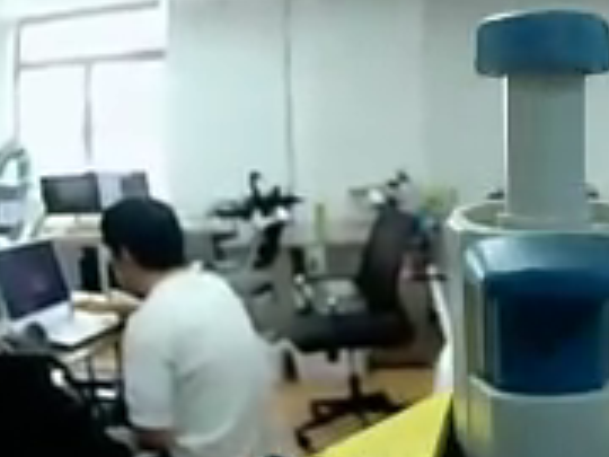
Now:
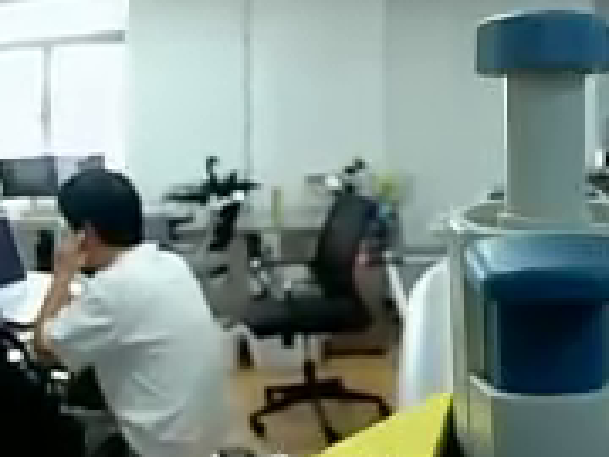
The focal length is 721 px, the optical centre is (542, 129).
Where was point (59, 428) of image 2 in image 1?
[104, 447]
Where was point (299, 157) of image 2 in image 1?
[341, 171]
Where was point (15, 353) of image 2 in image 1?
[58, 374]
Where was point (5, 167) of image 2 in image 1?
[48, 185]
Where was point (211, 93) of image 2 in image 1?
[252, 108]
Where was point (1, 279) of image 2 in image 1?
[46, 300]
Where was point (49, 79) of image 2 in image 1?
[90, 96]
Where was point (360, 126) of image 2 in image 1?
[401, 140]
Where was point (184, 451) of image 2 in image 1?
out of view
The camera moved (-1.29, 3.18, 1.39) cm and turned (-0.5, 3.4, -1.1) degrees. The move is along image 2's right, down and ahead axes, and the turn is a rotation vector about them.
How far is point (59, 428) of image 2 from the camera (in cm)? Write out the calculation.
Same point in image 1: (104, 447)
Lens distortion: too large to triangulate
Depth ≈ 96.7 cm
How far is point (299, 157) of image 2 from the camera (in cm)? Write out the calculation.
Same point in image 1: (341, 171)
Lens distortion: too large to triangulate
Depth ≈ 501.2 cm
